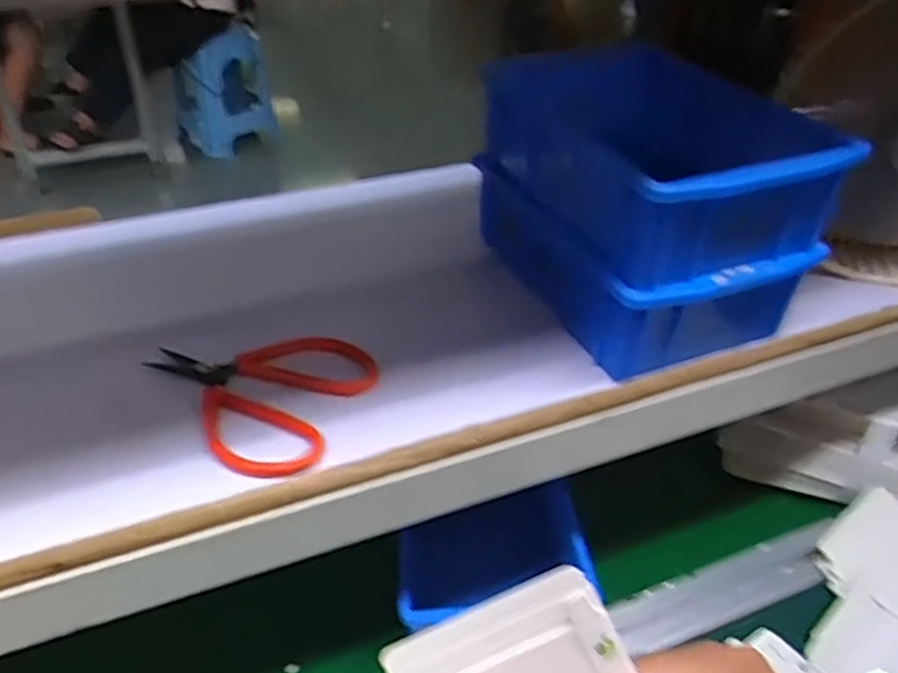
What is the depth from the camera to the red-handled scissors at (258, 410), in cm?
39.9
